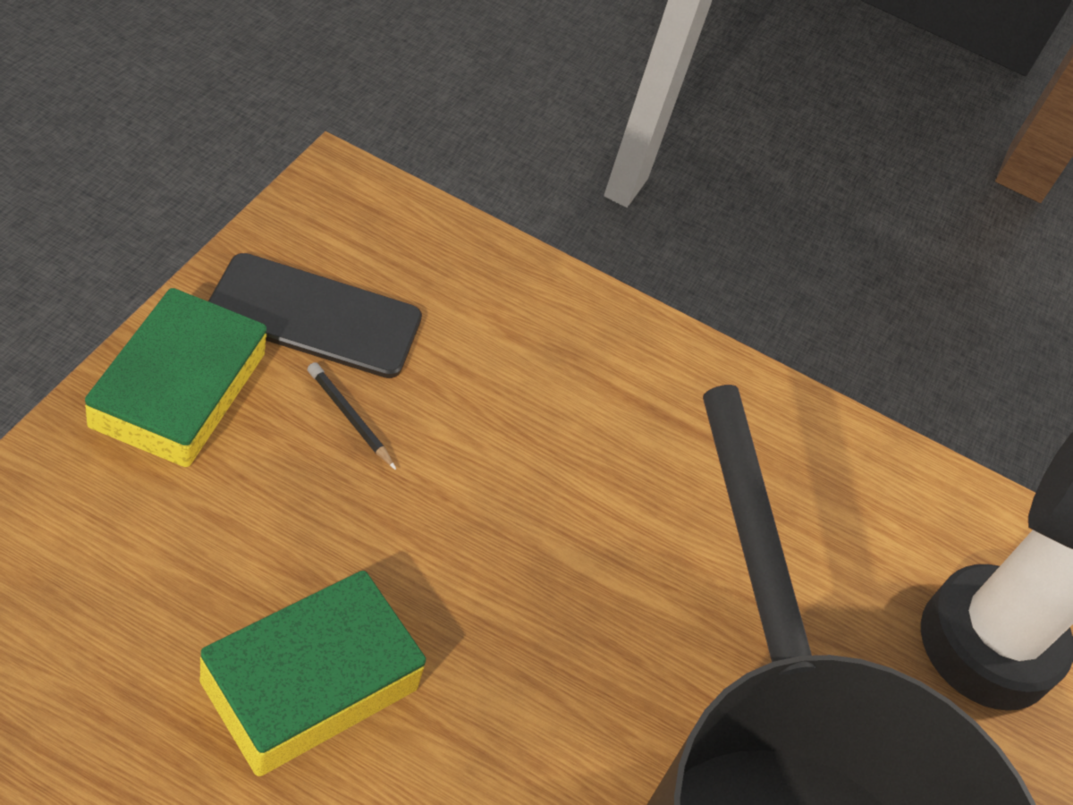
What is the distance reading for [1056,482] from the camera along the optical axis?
76.3 centimetres

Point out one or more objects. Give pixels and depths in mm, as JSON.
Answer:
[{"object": "sponge", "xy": [176, 377], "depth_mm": 856}]

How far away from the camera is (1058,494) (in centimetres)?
74.6

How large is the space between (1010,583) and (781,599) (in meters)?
0.177

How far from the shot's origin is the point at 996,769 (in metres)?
0.713

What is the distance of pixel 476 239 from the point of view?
40.64 inches

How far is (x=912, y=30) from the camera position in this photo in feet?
9.455

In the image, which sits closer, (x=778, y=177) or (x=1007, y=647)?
(x=1007, y=647)

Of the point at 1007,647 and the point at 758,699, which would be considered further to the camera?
the point at 1007,647

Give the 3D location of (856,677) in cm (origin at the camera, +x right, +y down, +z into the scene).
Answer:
(17.6, 15.1, 73.6)

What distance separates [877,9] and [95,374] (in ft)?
7.950

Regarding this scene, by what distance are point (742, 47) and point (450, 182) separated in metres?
0.787

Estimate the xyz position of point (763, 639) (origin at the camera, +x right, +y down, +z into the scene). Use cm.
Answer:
(14.6, 15.2, 86.0)

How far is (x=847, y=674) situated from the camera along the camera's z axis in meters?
0.735

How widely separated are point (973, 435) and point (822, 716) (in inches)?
59.21

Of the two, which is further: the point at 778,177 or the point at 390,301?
the point at 778,177

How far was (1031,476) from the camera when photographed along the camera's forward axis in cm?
213.7

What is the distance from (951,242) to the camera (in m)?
2.462
